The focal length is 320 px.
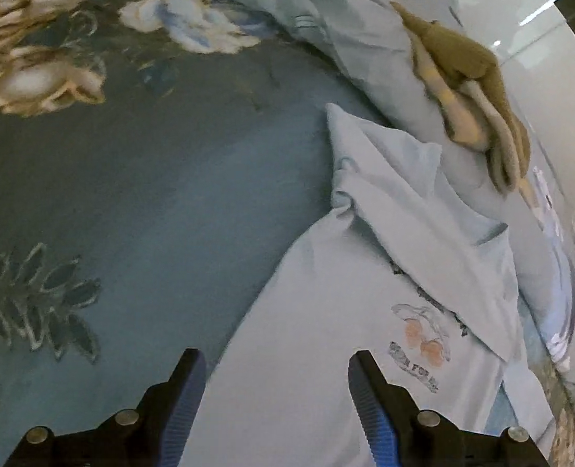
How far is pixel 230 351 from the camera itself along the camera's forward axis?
0.591 ft

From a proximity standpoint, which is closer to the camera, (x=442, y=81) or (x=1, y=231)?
(x=1, y=231)

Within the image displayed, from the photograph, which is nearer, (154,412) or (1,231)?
(154,412)

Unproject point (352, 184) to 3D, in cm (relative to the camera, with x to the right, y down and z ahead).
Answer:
(5.5, -4.3, 26.8)

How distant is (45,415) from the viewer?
0.372ft

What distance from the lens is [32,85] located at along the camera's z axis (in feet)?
0.58

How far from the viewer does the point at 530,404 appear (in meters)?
0.35

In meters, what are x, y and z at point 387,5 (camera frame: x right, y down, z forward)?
(0.133, -0.302, 0.328)

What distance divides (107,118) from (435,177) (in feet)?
1.10

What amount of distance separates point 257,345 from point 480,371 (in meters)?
0.28

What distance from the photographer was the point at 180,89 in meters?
0.25

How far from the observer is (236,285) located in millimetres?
204

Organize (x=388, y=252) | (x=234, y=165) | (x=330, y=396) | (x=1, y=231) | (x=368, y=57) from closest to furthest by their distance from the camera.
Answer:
(x=1, y=231)
(x=330, y=396)
(x=234, y=165)
(x=388, y=252)
(x=368, y=57)

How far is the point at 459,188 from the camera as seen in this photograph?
0.37 m

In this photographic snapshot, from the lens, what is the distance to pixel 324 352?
0.21m

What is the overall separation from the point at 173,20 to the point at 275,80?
0.454ft

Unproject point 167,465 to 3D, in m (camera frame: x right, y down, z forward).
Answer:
(-0.031, 0.059, 0.062)

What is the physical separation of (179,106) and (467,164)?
1.166 ft

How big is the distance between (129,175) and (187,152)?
1.90 inches

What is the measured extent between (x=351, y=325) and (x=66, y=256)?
20.1 cm

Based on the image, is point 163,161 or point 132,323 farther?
point 163,161

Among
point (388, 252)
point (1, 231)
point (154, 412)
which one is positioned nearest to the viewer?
point (154, 412)

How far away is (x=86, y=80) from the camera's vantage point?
20.6 centimetres
